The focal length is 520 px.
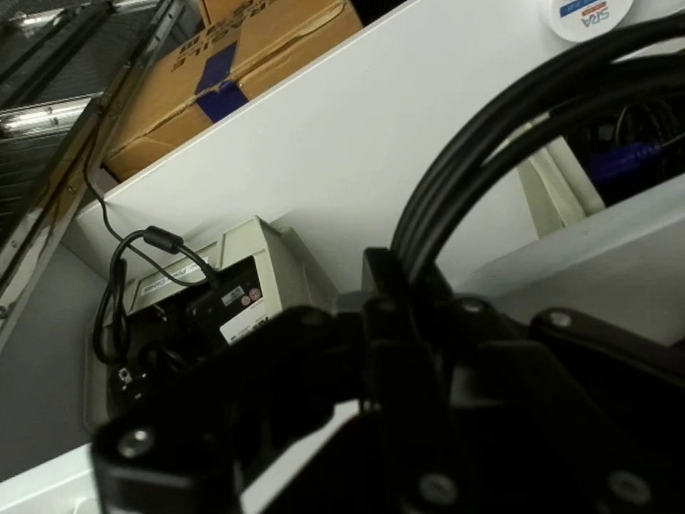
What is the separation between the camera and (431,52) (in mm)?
482

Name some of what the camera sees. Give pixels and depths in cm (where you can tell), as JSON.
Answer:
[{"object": "power brick", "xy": [228, 289], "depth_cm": 45.3}, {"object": "black cable", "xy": [432, 188]}, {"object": "adapter box", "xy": [285, 270]}]

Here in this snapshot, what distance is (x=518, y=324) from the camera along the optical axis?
13.2cm

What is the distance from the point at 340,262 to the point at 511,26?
11.55 inches

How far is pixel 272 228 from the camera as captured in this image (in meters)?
0.556

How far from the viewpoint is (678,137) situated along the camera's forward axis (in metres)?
0.445

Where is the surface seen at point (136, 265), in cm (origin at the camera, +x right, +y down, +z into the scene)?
(-21.8, 0.9, 54.0)

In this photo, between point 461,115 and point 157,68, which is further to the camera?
point 157,68

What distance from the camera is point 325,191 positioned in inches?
21.92

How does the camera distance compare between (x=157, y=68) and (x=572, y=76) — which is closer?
(x=572, y=76)

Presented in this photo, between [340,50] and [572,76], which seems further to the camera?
[340,50]

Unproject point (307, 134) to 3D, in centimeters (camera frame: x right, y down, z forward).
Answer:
(-3.5, -12.2, 51.9)

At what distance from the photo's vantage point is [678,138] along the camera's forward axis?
444 mm

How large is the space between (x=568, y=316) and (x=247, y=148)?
0.440 metres

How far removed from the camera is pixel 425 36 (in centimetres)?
47.4

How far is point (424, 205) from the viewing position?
15.2 centimetres

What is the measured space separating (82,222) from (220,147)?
0.174m

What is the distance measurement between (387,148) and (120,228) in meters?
0.300
